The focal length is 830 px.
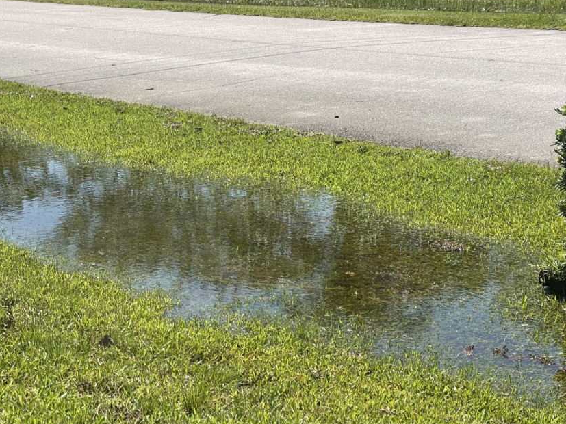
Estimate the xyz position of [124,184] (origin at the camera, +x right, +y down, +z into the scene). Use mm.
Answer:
(-1392, -238, 7284)

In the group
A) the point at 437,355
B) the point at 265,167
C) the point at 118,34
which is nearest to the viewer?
the point at 437,355

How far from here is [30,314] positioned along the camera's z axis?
4443mm

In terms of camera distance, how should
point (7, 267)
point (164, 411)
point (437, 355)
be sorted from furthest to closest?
1. point (7, 267)
2. point (437, 355)
3. point (164, 411)

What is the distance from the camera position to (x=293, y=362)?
4.09 metres

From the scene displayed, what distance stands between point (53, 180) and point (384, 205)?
9.91 feet

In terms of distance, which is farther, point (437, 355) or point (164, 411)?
point (437, 355)

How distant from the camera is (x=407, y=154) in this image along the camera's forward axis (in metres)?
7.90

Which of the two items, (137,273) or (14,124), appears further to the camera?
(14,124)

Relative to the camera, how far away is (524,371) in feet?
13.6

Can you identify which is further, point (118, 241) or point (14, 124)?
point (14, 124)

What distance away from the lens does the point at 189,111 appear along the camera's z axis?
10.1 meters

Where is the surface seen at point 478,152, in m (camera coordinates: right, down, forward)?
(1.86, -0.57, 8.00)

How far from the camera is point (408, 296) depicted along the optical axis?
4.98 metres

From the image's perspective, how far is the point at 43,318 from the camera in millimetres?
4403

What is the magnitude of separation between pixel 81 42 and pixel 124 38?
0.88 meters

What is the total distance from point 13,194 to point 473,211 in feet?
12.6

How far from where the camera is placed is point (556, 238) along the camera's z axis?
573cm

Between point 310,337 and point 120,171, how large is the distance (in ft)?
12.4

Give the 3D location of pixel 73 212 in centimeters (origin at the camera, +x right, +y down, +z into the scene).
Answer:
(-167, 0, 658)

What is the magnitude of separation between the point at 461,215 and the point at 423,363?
2272 mm

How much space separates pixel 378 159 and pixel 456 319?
3.22 metres

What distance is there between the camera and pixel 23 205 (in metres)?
6.81
